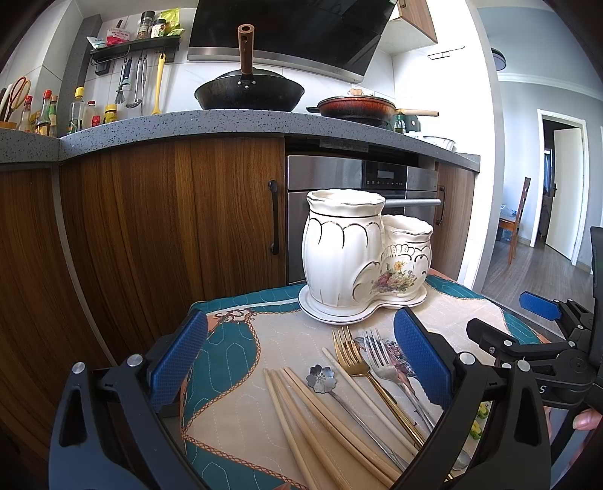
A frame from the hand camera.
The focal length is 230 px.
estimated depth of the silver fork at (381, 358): 21.4 cm
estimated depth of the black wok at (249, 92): 51.7 cm
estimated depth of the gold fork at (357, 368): 20.3 cm
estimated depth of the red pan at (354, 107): 71.0 cm
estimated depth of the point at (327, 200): 21.9 cm
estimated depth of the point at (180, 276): 41.2 cm
